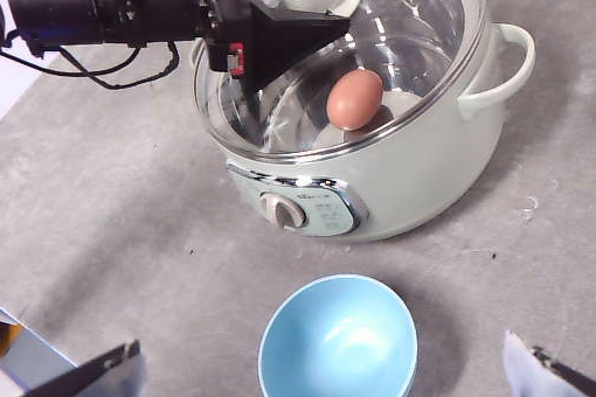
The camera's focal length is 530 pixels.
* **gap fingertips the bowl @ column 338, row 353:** 0.294 m.
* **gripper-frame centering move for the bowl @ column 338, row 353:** 0.007 m right and 0.156 m down.
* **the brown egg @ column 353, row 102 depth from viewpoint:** 0.447 m.
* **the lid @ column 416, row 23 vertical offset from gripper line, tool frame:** 0.092 m up.
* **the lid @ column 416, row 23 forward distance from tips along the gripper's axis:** 0.403 m.
